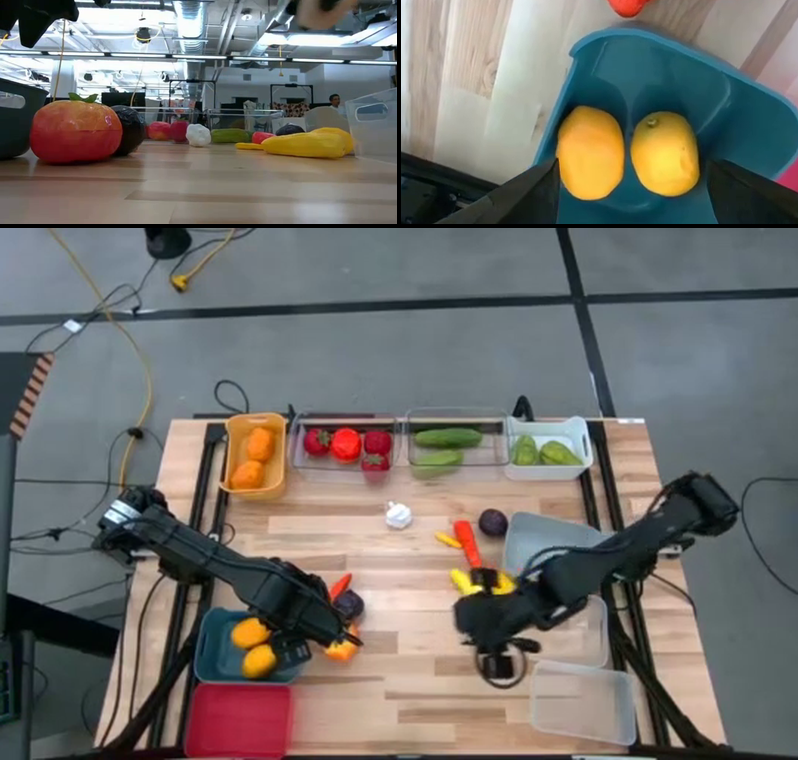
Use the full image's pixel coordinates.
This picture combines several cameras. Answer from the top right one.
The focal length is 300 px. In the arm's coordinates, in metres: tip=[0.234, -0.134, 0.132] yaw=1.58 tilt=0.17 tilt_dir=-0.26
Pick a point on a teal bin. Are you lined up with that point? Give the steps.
Teal bin: pixel (714, 100)
Where the gripper would land: (628, 55)
Offset right in the picture: about 0.073 m
Offset up in the picture: about -0.037 m
Picture right, in the arm's axes = (cos(yaw), sin(yaw)) = (cos(1.58), sin(1.58)) = (-0.009, 1.000)
Picture up, in the arm's axes = (-sin(yaw), cos(yaw)) = (-1.000, -0.009)
Move = offset right * picture right + offset up * picture up = 0.073 * (-0.009, 1.000) + (-0.037) * (-1.000, -0.009) = (0.036, 0.073) m
New position = tip + move = (0.234, -0.134) + (0.036, 0.073) = (0.270, -0.061) m
Length of the move = sqrt(0.036^2 + 0.073^2) = 0.081 m
Lined up (within 0.02 m)? 0.081 >= 0.02, so no
